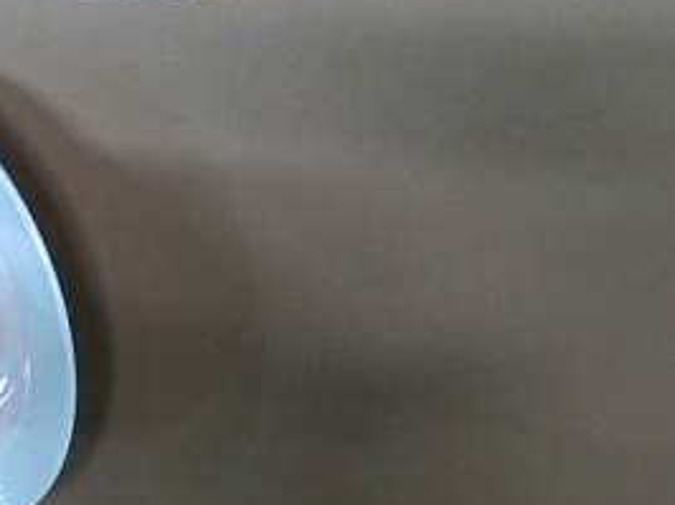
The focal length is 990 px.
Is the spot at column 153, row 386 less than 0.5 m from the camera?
Yes.
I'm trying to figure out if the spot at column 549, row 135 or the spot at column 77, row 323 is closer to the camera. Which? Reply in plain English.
Of the spot at column 549, row 135 and the spot at column 77, row 323, the one in front from the camera's view is the spot at column 549, row 135.
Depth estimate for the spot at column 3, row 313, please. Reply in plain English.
The camera sees the spot at column 3, row 313 at a depth of 0.418 m.
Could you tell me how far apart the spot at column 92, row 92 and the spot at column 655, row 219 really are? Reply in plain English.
The actual distance between the spot at column 92, row 92 and the spot at column 655, row 219 is close to 0.211 m.
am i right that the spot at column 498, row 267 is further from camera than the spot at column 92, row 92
No.
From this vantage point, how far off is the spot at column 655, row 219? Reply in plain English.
The spot at column 655, row 219 has a depth from the camera of 0.291 m.
